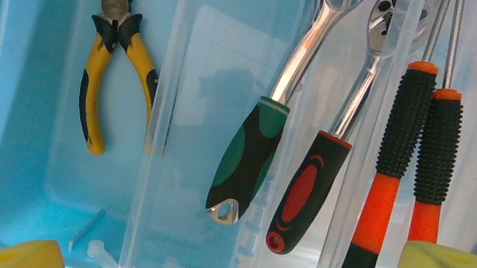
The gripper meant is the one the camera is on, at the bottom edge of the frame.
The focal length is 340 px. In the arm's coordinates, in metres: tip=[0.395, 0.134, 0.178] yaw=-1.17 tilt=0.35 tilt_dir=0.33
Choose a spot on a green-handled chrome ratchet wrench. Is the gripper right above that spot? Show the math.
Green-handled chrome ratchet wrench: pixel (250, 146)
Where the gripper would land: (226, 191)
Gap right in the picture ≈ 0.012 m
Gap up in the picture ≈ 0.022 m
Picture right, in the arm's axes = (cos(yaw), sin(yaw)) = (cos(-1.17), sin(-1.17)) = (0.390, -0.921)
Picture up, in the arm's axes = (-sin(yaw), cos(yaw)) = (0.921, 0.390)
Move = gap right × picture right + gap up × picture up = 0.012 × (0.390, -0.921) + 0.022 × (0.921, 0.390) = (0.025, -0.002) m
Goal = tip + move = (0.395, 0.134) + (0.025, -0.002) = (0.420, 0.132) m
Distance to move = √(0.025² + (-0.002)²) = 0.025 m
Lined up (within 0.02 m)? 0.025 ≥ 0.02, so no
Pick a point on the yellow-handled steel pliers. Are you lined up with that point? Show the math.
Yellow-handled steel pliers: pixel (116, 27)
Where the gripper would land: (226, 191)
Gap right in the picture ≈ -0.074 m
Gap up in the picture ≈ 0.092 m
Picture right, in the arm's axes = (cos(yaw), sin(yaw)) = (cos(-1.17), sin(-1.17)) = (0.390, -0.921)
Picture up, in the arm's axes = (-sin(yaw), cos(yaw)) = (0.921, 0.390)
Move = gap right × picture right + gap up × picture up = -0.074 × (0.390, -0.921) + 0.092 × (0.921, 0.390) = (0.056, 0.104) m
Goal = tip + move = (0.395, 0.134) + (0.056, 0.104) = (0.451, 0.238) m
Distance to move = √(0.056² + 0.104²) = 0.118 m
Lined up (within 0.02 m)? 0.118 ≥ 0.02, so no
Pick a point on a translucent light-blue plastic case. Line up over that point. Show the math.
Translucent light-blue plastic case: pixel (21, 189)
Where the gripper would land: (226, 191)
Gap right in the picture ≈ -0.135 m
Gap up in the picture ≈ -0.017 m
Picture right, in the arm's axes = (cos(yaw), sin(yaw)) = (cos(-1.17), sin(-1.17)) = (0.390, -0.921)
Picture up, in the arm's axes = (-sin(yaw), cos(yaw)) = (0.921, 0.390)
Move = gap right × picture right + gap up × picture up = -0.135 × (0.390, -0.921) + (-0.017) × (0.921, 0.390) = (-0.068, 0.118) m
Goal = tip + move = (0.395, 0.134) + (-0.068, 0.118) = (0.327, 0.252) m
Distance to move = √((-0.068)² + 0.118²) = 0.136 m
Lined up to begin with (within 0.02 m)? 0.136 ≥ 0.02, so no
